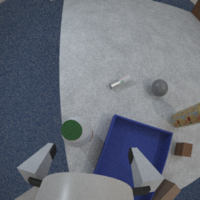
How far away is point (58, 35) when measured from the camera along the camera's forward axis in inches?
50.52

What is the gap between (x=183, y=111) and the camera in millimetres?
282

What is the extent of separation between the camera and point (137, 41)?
1.435 feet

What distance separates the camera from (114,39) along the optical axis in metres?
0.432

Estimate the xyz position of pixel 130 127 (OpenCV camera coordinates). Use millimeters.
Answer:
(88, 79, 323)

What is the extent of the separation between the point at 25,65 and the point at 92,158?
130.1 cm

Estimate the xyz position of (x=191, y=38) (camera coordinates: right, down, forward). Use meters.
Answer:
(0.569, -0.379, 0.499)

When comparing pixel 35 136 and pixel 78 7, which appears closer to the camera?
pixel 78 7

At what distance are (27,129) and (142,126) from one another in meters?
1.005

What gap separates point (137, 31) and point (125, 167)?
540 millimetres

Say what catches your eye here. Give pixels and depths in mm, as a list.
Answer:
- block [183,149]: 266 mm
- bottle [75,131]: 158 mm
- tray [132,138]: 313 mm
- box [166,191]: 219 mm
- ball [159,87]: 315 mm
- can [191,115]: 238 mm

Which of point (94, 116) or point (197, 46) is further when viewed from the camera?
point (197, 46)

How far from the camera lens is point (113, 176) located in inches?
10.89

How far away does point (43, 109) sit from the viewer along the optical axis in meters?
0.980

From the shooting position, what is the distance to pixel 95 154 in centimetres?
29.8

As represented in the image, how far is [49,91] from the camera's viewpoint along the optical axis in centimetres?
103.8

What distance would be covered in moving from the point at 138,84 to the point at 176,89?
16.1 cm
